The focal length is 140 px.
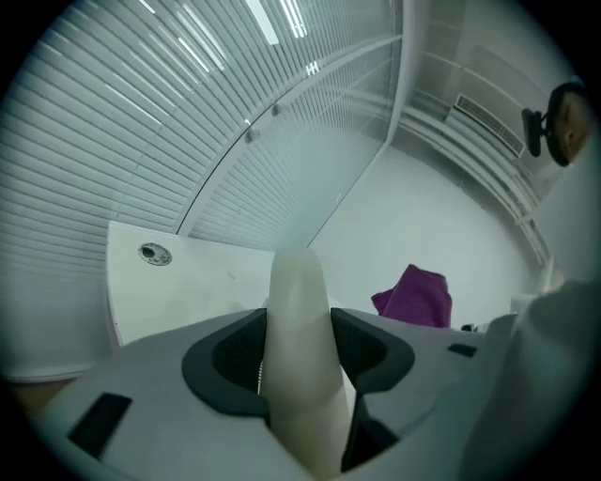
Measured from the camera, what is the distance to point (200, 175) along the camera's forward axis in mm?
289

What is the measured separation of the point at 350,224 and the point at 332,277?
51.1 centimetres

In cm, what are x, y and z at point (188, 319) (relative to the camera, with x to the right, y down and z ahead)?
(-16.7, 11.7, 15.6)

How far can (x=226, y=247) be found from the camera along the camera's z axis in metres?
0.469

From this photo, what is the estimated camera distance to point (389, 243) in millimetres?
1168

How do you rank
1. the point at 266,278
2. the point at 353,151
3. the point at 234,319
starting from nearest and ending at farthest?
the point at 234,319 → the point at 266,278 → the point at 353,151

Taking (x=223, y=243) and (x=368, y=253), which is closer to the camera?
(x=223, y=243)

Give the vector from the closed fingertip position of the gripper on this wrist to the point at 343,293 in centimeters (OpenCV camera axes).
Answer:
(34.9, 43.1, 108.3)

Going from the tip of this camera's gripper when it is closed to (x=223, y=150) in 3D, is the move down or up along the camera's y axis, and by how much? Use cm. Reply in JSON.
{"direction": "up", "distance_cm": 27.6}

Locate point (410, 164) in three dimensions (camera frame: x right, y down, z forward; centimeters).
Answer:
(123.1, -85.5, 128.3)

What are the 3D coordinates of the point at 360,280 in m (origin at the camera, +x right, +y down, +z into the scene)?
(0.502, 0.363, 1.176)

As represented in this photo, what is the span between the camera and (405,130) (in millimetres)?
1236

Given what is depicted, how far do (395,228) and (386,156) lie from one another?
34.44 inches

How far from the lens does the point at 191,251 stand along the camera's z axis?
0.301m

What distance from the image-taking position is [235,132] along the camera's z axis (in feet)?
0.948

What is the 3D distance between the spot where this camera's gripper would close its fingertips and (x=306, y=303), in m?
0.017

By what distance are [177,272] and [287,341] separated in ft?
0.873

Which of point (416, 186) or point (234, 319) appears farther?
point (416, 186)

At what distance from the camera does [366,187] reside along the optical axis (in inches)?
51.33

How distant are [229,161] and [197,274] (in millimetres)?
281

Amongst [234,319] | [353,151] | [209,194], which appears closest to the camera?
[234,319]

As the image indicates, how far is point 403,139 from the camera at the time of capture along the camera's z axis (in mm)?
1357

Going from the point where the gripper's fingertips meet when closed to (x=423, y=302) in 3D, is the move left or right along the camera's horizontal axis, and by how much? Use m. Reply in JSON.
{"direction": "right", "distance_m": 0.105}

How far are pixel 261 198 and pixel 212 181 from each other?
224 mm

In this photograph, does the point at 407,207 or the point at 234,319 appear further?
the point at 407,207

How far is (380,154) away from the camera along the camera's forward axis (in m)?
1.322

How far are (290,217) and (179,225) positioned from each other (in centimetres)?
55.4
